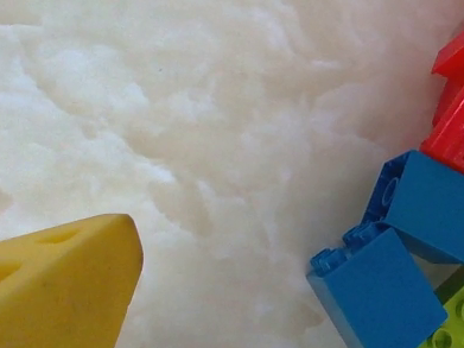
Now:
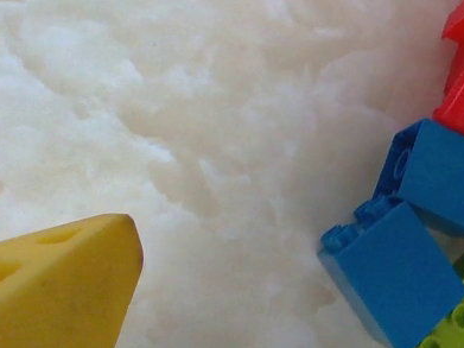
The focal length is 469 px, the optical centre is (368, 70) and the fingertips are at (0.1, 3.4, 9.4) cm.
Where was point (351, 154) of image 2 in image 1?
[342, 181]
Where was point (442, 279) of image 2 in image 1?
[424, 304]
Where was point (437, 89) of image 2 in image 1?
[425, 122]
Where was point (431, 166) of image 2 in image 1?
[417, 195]
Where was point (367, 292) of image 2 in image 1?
[352, 314]
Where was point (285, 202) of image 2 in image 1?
[278, 225]
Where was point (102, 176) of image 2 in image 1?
[106, 193]
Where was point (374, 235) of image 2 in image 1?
[361, 259]
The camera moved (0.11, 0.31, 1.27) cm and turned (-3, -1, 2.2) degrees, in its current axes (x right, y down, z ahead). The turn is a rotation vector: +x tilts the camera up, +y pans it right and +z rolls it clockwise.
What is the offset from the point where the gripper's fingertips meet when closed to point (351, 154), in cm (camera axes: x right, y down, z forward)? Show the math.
Match in image 1: (342, 181)
Lens distortion: small
Without the rotation = (342, 181) rotated by (3, 1, -2.2) degrees = (354, 156)
Parallax in x = 354 - 351 = 3 px, too small to triangulate
Depth by eye ≈ 19.6 cm
Right of the camera = (x - centre x) · depth / focal length = (351 - 368) · 19.6 / 469 = -0.7 cm
Down from the camera = (y - centre y) · depth / focal length = (154 - 70) · 19.6 / 469 = 3.5 cm
From the fingertips = (right, down, depth) - fingertips = (-0.7, 3.5, 19.6) - (0.1, 3.4, 9.4) = (-0.8, 0.1, 10.2) cm
Between the fingers? no
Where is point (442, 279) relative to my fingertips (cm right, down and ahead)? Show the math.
Match in image 1: (424, 304)
Lens distortion: small
Without the rotation = (424, 304) rotated by (3, 1, -2.2) degrees = (439, 272)
Parallax in y = 272 - 279 = -7 px, too small to triangulate
Depth by eye ≈ 15.9 cm
Right of the camera = (x - centre x) · depth / focal length = (442 - 368) · 15.9 / 469 = 2.5 cm
Down from the camera = (y - centre y) · depth / focal length = (279 - 70) · 15.9 / 469 = 7.1 cm
From the fingertips = (right, down, depth) - fingertips = (2.5, 7.1, 15.9) - (0.1, 3.4, 9.4) = (2.4, 3.7, 6.5) cm
Between the fingers? no
